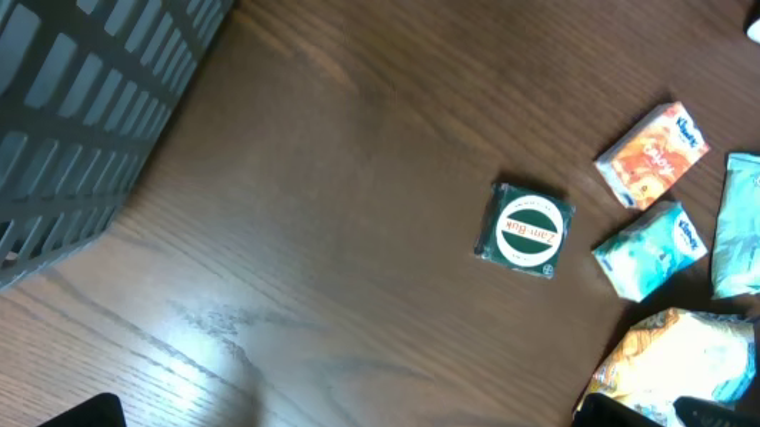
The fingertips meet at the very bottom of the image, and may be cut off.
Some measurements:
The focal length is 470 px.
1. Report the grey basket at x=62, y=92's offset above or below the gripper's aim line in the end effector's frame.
up: 5.3 cm
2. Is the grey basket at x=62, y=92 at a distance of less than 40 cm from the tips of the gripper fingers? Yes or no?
yes
